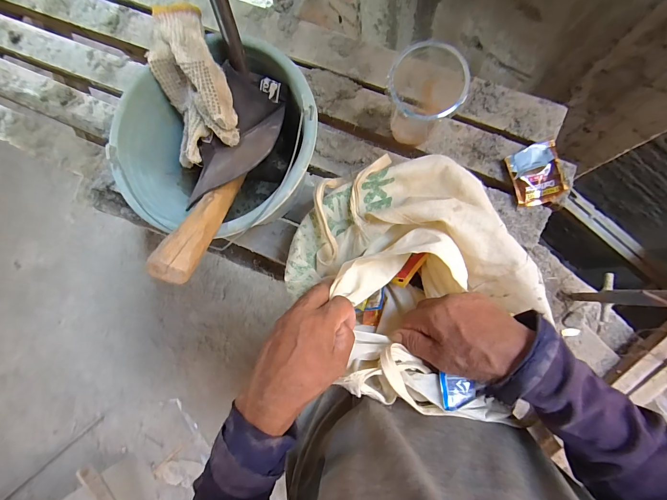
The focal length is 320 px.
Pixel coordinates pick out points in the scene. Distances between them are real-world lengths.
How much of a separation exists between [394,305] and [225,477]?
25.9cm

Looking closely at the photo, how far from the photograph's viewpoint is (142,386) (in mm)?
1362

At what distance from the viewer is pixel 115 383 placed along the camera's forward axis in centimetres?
137.4

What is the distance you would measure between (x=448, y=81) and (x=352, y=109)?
6.32 inches

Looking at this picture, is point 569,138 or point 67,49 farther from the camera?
point 569,138

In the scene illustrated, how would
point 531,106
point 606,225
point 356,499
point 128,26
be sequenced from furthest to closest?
point 606,225, point 128,26, point 531,106, point 356,499

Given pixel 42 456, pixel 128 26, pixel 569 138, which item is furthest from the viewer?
pixel 42 456

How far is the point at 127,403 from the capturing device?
4.472 feet

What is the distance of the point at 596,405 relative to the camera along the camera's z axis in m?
0.25

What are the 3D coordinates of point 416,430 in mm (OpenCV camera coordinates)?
(79, 172, 301)

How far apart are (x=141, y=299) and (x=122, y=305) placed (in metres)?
0.09

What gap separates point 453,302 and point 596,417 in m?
0.14

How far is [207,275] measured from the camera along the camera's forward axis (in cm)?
138.0

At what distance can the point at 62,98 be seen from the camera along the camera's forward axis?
599mm

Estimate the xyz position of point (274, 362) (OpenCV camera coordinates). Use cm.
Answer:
(-5.6, 10.6, 29.8)

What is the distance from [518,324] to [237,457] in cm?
28.4

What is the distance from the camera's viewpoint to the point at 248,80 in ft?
1.25

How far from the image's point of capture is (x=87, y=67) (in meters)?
0.60

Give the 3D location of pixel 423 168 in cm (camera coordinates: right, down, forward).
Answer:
(11.7, -10.6, 41.4)

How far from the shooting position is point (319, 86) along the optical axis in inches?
21.06

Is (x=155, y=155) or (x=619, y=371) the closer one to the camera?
(x=155, y=155)

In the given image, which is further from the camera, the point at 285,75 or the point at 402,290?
the point at 402,290

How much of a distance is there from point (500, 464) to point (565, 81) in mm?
720
